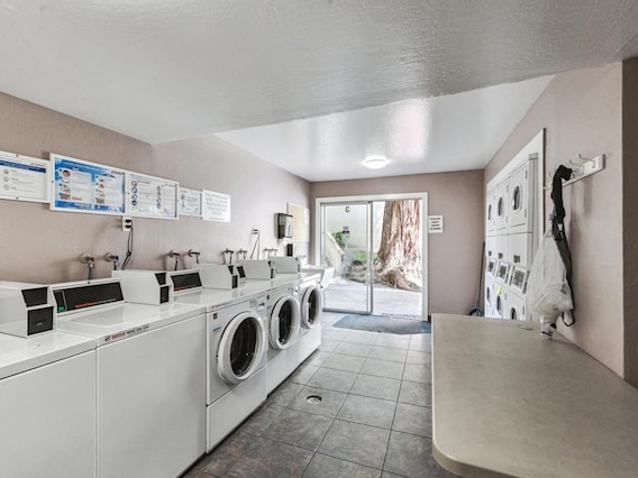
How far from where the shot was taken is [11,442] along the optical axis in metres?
0.95

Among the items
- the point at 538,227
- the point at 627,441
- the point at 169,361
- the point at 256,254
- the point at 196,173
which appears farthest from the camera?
the point at 256,254

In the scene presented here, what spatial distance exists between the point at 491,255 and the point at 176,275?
139 inches

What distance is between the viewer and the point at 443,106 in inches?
96.0

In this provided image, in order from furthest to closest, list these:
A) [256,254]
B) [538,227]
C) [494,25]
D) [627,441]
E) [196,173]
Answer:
1. [256,254]
2. [196,173]
3. [538,227]
4. [494,25]
5. [627,441]

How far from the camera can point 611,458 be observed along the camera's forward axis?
2.41ft

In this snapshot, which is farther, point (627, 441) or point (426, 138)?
point (426, 138)

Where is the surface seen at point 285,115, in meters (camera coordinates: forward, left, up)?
(1.98, 0.23, 0.82)

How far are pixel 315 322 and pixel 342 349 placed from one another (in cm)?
54

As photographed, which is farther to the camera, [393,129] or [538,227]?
[393,129]

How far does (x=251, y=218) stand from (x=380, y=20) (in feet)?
9.60

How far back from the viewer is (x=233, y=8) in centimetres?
102

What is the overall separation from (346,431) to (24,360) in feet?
6.21

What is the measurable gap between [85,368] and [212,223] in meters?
2.08

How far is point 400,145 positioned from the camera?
11.3 feet

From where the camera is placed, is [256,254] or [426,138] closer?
[426,138]

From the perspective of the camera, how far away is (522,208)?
2451mm

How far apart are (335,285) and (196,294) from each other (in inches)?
144

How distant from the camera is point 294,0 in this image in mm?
994

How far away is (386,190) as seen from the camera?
5.23 m

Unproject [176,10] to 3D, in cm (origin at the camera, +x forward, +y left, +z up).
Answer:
(102, 49, 79)

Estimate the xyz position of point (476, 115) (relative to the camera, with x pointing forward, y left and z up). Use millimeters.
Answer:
(2661, -1344, 1065)

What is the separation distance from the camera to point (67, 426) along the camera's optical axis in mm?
1101
